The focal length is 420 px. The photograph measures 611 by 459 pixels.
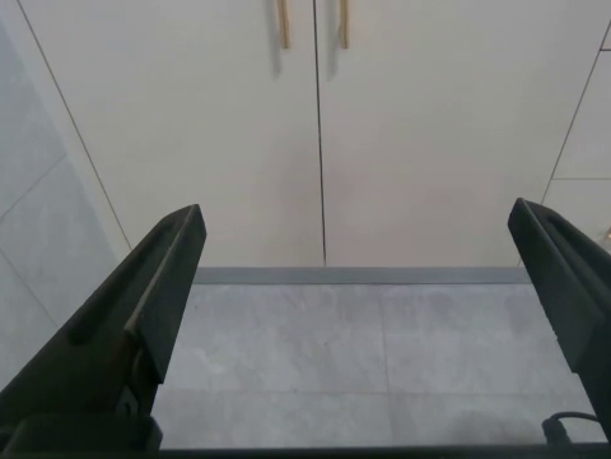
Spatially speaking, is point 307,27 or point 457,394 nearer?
point 307,27

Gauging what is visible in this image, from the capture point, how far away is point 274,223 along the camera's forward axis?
82.3 centimetres

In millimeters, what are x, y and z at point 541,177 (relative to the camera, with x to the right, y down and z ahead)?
(426, -94, 722)

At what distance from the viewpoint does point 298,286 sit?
3.294 ft

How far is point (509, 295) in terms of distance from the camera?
94.3cm

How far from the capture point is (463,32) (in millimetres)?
567

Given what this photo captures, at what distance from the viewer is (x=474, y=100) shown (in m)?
0.631

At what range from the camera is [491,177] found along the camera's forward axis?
728 mm

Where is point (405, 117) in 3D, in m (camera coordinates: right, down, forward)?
(0.161, -0.180, 0.659)

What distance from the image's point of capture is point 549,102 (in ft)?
2.060

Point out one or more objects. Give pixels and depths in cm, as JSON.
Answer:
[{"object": "double cabinet doors", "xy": [303, 115], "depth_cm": 66.4}]

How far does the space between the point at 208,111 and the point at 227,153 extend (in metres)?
0.079

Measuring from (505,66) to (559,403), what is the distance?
2.075ft

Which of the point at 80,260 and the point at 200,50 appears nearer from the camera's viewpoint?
the point at 200,50

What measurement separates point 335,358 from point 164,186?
18.99 inches

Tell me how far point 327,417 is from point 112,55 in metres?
0.706

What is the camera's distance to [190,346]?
0.905 m
